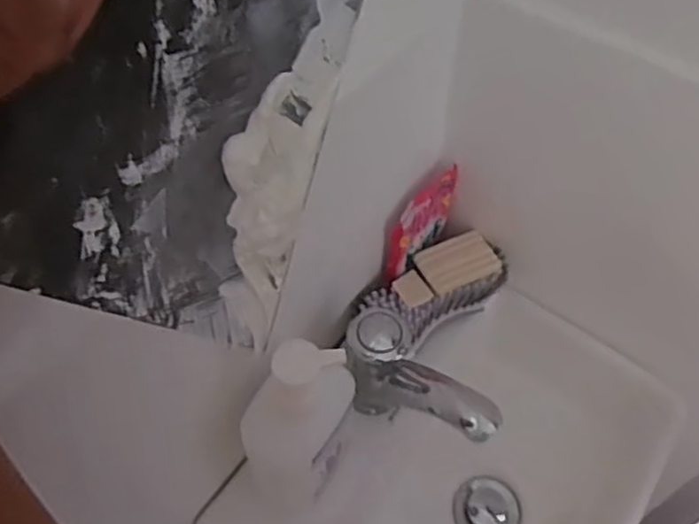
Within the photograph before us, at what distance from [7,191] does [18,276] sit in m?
0.028

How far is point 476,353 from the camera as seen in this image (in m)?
0.719

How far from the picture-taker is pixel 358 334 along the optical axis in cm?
55.9

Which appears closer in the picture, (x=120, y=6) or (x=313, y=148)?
(x=120, y=6)

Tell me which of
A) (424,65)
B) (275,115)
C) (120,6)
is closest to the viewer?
(120,6)

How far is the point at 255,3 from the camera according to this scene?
0.197 metres

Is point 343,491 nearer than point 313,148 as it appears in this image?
No

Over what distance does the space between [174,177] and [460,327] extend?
0.538 meters

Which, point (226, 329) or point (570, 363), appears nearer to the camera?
point (226, 329)

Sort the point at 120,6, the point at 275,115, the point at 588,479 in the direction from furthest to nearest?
the point at 588,479, the point at 275,115, the point at 120,6

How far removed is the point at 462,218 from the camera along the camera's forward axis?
2.268 ft

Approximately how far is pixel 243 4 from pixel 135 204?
6.8 centimetres

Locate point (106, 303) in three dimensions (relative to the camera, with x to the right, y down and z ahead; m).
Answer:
(-0.077, 0.013, 0.233)

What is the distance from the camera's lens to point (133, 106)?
20.3 centimetres

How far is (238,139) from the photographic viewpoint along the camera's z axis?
21.3 cm

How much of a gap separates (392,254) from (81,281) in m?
0.434

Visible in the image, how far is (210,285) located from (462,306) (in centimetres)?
46.2

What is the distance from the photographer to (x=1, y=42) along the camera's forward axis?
0.557 feet

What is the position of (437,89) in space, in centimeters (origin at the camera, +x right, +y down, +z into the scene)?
(7.4, -14.5, 58.2)

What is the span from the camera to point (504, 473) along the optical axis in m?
0.703

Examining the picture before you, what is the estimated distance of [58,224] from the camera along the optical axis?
21.7 centimetres

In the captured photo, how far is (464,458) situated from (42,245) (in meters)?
0.576

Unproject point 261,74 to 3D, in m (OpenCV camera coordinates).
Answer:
(-0.025, -0.055, 0.206)
